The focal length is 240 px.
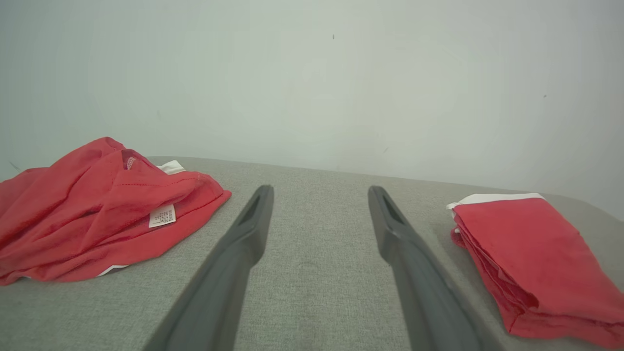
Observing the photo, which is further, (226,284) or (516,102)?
(516,102)

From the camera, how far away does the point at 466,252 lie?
28.9cm

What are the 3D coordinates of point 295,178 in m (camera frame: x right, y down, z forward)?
(-0.029, -0.014, 0.411)

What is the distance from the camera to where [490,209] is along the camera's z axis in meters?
0.281

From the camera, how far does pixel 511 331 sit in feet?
0.671

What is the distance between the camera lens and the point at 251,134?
0.612m

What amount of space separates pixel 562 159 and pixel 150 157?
1.089 m

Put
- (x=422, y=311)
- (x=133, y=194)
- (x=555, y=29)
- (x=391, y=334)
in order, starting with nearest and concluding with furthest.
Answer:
1. (x=422, y=311)
2. (x=391, y=334)
3. (x=133, y=194)
4. (x=555, y=29)

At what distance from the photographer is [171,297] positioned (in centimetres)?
20.6

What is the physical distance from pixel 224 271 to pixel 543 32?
2.674 ft

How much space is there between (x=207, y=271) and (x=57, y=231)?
0.253 metres

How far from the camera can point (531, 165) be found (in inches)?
25.99

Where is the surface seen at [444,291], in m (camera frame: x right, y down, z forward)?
(0.035, 0.028, 0.062)

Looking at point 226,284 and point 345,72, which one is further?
point 345,72

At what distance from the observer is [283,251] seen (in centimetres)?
25.8

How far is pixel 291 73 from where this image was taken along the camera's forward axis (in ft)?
1.799

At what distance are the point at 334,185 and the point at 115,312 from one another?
12.32 inches

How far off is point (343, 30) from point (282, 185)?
38.5 cm

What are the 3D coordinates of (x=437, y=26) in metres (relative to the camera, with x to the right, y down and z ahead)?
(0.278, -0.358, 0.508)

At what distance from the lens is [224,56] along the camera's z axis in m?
0.530

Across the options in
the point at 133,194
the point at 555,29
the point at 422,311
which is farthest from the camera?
the point at 555,29

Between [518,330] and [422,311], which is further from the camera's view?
[518,330]

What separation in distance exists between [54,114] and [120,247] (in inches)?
25.70
